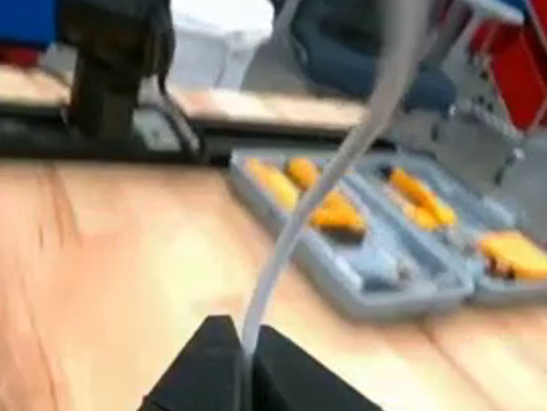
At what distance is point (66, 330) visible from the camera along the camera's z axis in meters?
0.364

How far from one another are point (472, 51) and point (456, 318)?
10.278ft

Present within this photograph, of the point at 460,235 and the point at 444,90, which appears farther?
the point at 444,90

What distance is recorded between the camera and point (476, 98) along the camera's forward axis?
11.228ft

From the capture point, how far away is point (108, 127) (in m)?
0.531

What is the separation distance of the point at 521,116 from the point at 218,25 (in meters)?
1.930

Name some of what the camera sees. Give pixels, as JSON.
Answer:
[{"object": "thin white cord", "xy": [328, 180]}]

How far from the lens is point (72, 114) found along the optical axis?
0.534 meters

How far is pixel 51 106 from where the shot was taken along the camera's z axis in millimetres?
547

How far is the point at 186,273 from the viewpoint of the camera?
449mm

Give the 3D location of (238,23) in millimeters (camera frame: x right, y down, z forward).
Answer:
(-91, -445, 1638)

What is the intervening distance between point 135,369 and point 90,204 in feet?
0.545

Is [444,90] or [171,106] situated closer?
[171,106]

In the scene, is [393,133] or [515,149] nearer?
[393,133]

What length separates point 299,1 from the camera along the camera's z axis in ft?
7.335

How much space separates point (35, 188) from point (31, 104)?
3.89 inches

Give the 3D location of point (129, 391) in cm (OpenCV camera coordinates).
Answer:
(-7.8, 10.0, 34.3)

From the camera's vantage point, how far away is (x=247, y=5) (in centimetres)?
178.2
